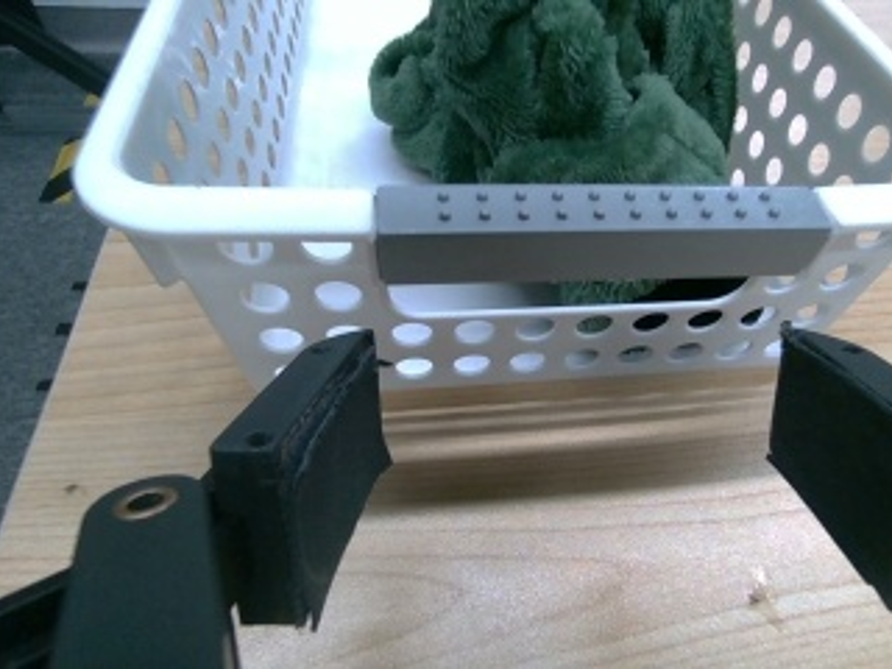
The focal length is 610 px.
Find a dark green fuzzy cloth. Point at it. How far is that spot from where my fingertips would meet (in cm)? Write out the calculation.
Where the fingertips would meet: at (567, 374), depth ~ 11.4 cm
Dark green fuzzy cloth: at (539, 90), depth ~ 14.0 cm
Ahead = object depth - fingertip depth = 14.0 - 11.4 = 2.6 cm
Right of the fingertips ~ -0.4 cm
Down from the fingertips ~ -6.4 cm
Straight-line distance = sqrt(ahead**2 + right**2 + down**2) = sqrt(2.6**2 + (-0.4)**2 + (-6.4)**2) = 6.9 cm
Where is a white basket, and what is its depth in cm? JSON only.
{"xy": [238, 160], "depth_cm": 16.3}
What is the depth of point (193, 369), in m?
0.164
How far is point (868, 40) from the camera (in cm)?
15.4
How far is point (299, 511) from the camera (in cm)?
6.9
